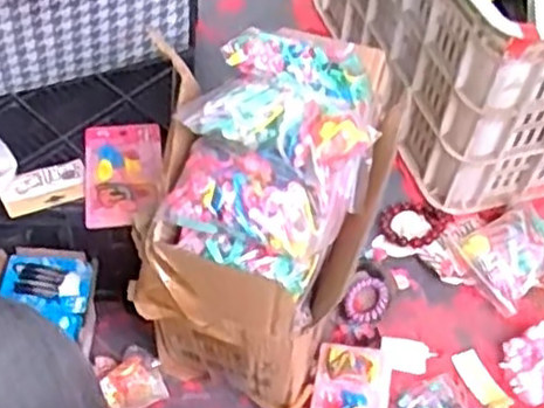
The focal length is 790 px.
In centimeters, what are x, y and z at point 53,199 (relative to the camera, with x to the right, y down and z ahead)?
(-22.1, -0.5, 78.8)

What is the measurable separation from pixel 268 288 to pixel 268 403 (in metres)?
0.21

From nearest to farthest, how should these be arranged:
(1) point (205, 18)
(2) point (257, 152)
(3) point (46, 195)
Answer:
(2) point (257, 152), (3) point (46, 195), (1) point (205, 18)

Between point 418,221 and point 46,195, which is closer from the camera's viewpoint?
point 46,195

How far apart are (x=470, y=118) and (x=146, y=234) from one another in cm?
44.4

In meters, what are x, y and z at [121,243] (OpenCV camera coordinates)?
(-0.161, 0.042, 0.835)

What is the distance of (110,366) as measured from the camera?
86.9 centimetres

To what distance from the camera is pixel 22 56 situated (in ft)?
2.68

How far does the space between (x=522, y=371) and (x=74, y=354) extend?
0.64m

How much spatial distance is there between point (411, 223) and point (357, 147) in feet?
1.17

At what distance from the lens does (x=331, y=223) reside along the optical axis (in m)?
0.69

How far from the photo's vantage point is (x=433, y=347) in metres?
0.92

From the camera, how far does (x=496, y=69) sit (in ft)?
2.84

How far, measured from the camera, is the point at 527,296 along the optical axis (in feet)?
3.19

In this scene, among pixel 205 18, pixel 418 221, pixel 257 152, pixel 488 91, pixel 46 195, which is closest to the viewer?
pixel 257 152

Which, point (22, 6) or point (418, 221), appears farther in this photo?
point (418, 221)

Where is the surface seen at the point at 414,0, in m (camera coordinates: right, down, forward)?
(0.173, -0.248, 0.980)

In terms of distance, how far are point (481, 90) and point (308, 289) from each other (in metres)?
0.35

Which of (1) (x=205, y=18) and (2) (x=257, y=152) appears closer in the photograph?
(2) (x=257, y=152)

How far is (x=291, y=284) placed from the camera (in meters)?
0.69

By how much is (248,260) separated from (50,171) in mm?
269

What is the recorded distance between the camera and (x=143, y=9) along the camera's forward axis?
2.749 ft

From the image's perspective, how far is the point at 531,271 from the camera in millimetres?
979
